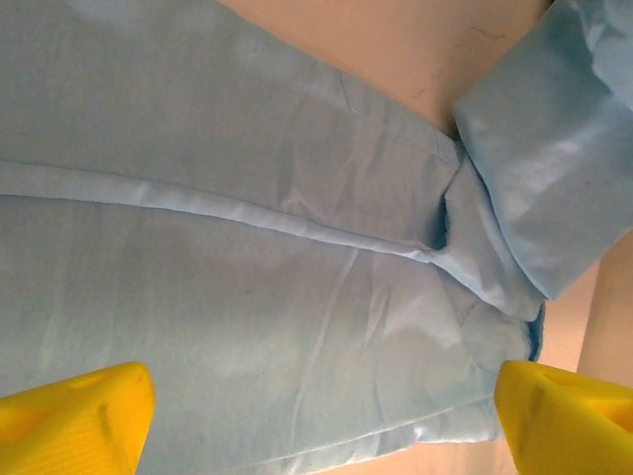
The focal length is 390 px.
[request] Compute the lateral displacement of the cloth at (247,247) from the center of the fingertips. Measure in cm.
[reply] Just about 4.1 cm to the left.
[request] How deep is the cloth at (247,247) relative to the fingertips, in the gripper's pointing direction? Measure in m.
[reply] Looks like 0.123 m.
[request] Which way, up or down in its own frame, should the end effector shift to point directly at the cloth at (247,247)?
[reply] Move the gripper down.
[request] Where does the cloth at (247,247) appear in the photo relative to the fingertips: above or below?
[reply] The cloth at (247,247) appears above the fingertips in the photo.
